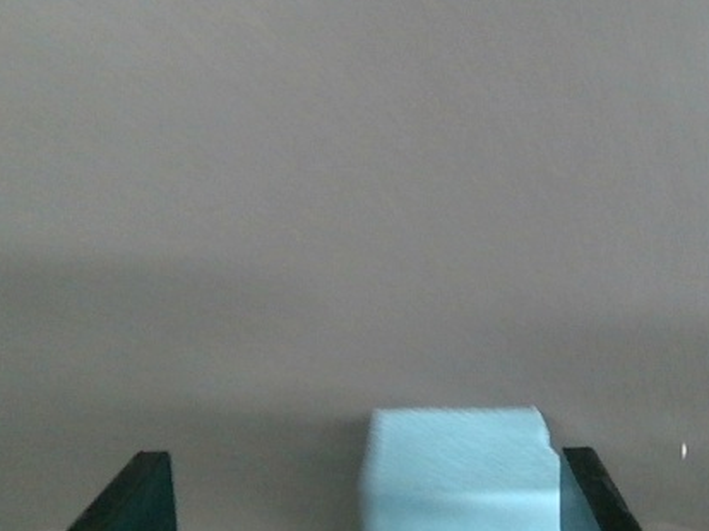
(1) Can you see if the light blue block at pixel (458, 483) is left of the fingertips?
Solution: No
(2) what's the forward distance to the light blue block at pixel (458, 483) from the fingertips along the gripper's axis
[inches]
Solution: Approx. 1.8 in
